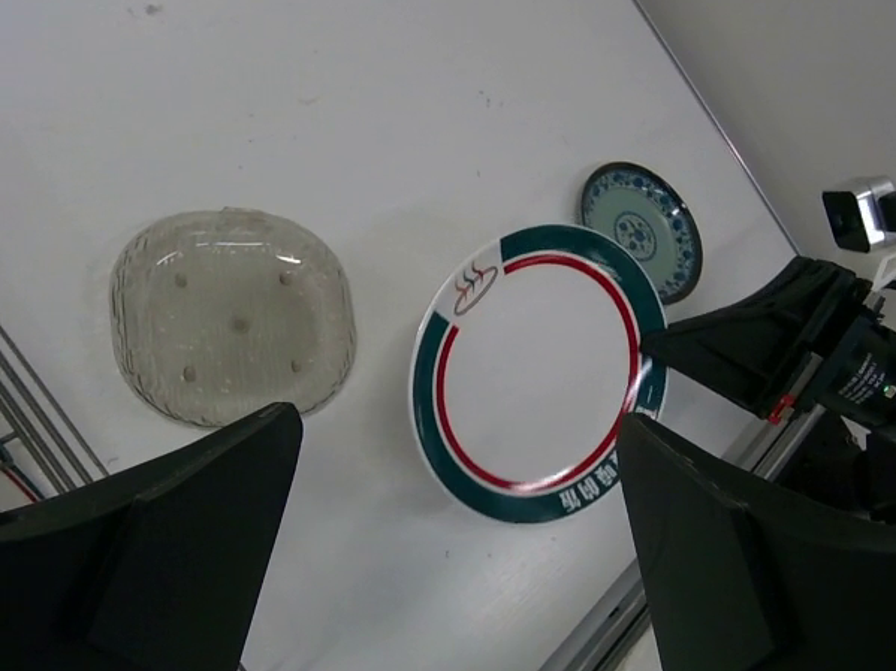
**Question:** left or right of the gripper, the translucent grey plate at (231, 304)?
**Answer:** Relative to my fingers, the translucent grey plate is on my left.

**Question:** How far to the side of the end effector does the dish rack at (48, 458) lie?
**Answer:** With respect to the gripper tips, the lateral displacement of the dish rack is 0.230 metres to the left.

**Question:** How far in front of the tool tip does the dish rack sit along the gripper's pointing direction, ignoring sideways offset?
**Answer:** Ignoring sideways offset, the dish rack is ahead of the fingertips along the tool axis by 0.075 metres.

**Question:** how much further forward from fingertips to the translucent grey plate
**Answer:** The forward distance from the fingertips along the gripper's axis to the translucent grey plate is 0.187 metres.

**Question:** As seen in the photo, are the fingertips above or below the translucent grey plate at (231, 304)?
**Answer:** The fingertips appear below the translucent grey plate at (231, 304) in the photo.

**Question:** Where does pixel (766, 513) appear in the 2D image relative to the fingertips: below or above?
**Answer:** Pixel (766, 513) appears below the fingertips in the 2D image.

